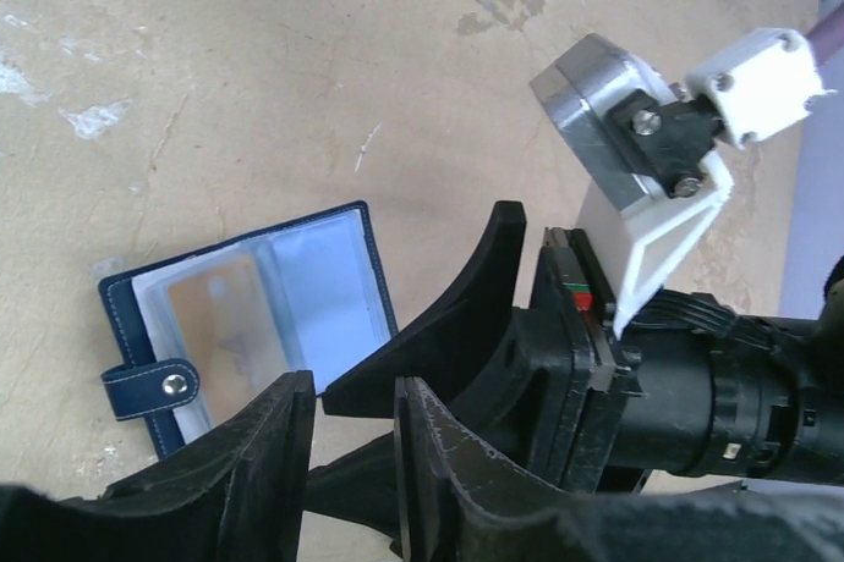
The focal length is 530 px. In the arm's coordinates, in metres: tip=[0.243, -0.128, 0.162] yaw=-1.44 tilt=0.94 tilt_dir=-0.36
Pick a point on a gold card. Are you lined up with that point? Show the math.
Gold card: at (219, 302)
Where the gripper would land if lowered vertically: (219, 334)
Offset right in the image ≈ 0.001 m
Offset up in the image ≈ 0.015 m
Image right, in the arm's axes = (cos(yaw), sin(yaw)) = (cos(-1.44), sin(-1.44)) = (0.130, -0.991)
Image up, in the arm's axes = (-sin(yaw), cos(yaw)) = (0.991, 0.130)
Move = offset right · image right + offset up · image up = 0.001 · (0.130, -0.991) + 0.015 · (0.991, 0.130) = (0.015, 0.001) m
New position = tip + move = (0.243, -0.128) + (0.015, 0.001) = (0.258, -0.127) m
Distance to move = √(0.015² + 0.001²) = 0.015 m
Lined up (within 0.02 m)? 0.015 < 0.02, so yes
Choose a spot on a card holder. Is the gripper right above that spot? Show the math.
Card holder: at (317, 259)
Where the gripper would land if lowered vertically: (219, 334)
Offset right in the image ≈ 0.058 m
Offset up in the image ≈ 0.038 m
Image right, in the arm's axes = (cos(yaw), sin(yaw)) = (cos(-1.44), sin(-1.44)) = (0.130, -0.991)
Image up, in the arm's axes = (-sin(yaw), cos(yaw)) = (0.991, 0.130)
Move = offset right · image right + offset up · image up = 0.058 · (0.130, -0.991) + 0.038 · (0.991, 0.130) = (0.045, -0.053) m
New position = tip + move = (0.243, -0.128) + (0.045, -0.053) = (0.288, -0.181) m
Distance to move = √(0.045² + (-0.053)²) = 0.070 m
Lined up (within 0.02 m)? 0.070 ≥ 0.02, so no
